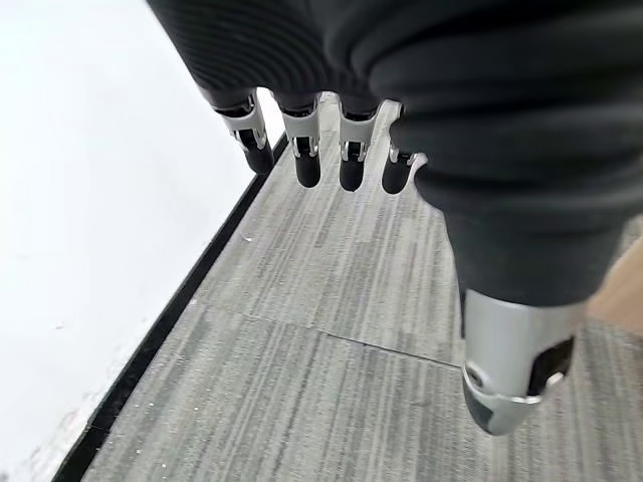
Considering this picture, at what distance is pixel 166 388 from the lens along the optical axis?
0.59m

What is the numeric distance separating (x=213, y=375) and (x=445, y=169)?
2.079ft

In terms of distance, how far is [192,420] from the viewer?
552mm

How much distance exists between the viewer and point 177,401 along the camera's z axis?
576mm

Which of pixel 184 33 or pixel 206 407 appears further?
pixel 206 407

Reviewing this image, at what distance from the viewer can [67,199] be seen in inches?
19.05

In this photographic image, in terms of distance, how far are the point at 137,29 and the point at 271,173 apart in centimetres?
47.7

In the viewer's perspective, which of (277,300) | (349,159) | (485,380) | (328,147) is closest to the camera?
(485,380)

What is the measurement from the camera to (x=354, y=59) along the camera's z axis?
0.06 meters

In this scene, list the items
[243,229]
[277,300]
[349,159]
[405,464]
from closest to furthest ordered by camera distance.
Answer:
[349,159]
[405,464]
[277,300]
[243,229]

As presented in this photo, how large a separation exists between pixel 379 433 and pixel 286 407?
0.16m

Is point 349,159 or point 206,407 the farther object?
point 206,407

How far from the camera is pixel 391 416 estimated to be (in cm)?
51.3

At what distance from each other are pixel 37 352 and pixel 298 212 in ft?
1.94

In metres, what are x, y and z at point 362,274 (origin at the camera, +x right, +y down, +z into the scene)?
(0.077, 0.034, 0.694)

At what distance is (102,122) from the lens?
0.53 metres

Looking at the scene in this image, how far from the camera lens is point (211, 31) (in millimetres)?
69

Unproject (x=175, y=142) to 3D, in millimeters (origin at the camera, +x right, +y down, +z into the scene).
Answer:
(-323, -249, 666)

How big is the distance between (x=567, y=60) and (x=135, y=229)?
68.0 centimetres

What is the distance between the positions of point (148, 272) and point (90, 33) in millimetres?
408

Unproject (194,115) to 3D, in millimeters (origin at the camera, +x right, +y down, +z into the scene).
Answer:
(-301, -324, 709)

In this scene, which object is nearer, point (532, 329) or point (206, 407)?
point (532, 329)

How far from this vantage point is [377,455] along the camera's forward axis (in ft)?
1.58
